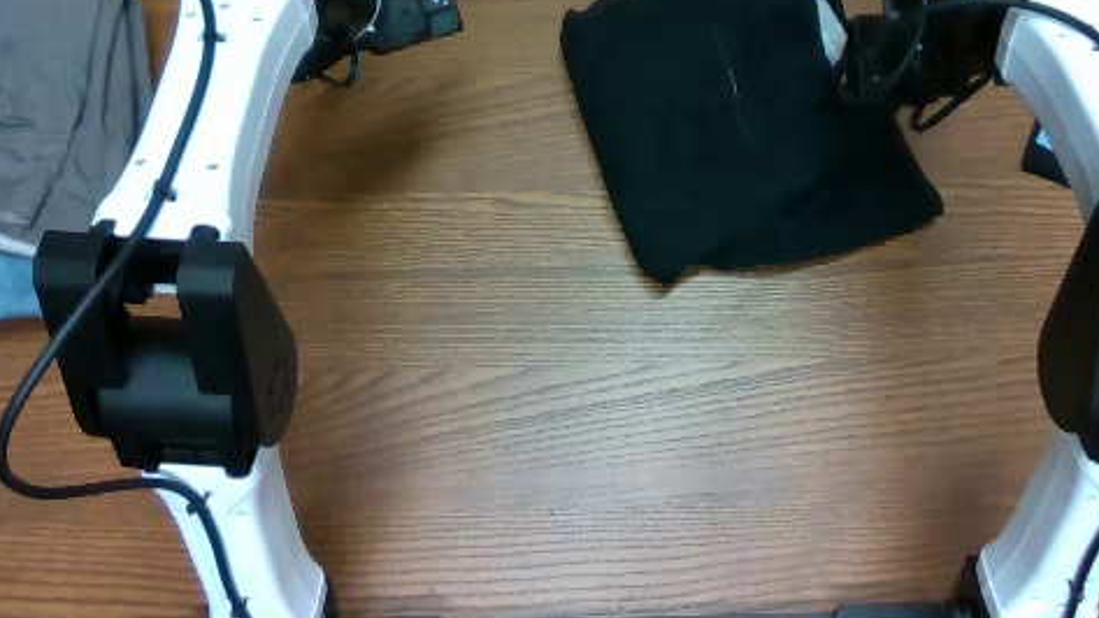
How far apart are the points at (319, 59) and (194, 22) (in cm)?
22.2
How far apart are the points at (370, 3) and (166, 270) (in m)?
0.29
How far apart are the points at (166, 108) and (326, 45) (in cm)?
26.1
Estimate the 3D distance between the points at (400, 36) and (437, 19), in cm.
3.1
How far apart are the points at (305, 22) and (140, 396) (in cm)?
21.6
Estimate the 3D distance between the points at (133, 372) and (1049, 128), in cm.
50.2
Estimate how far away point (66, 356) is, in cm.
48.9
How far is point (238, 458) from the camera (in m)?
0.52
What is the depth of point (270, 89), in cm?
55.3
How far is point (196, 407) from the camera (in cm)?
50.5
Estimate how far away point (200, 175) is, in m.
0.50
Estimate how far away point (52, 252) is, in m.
0.47
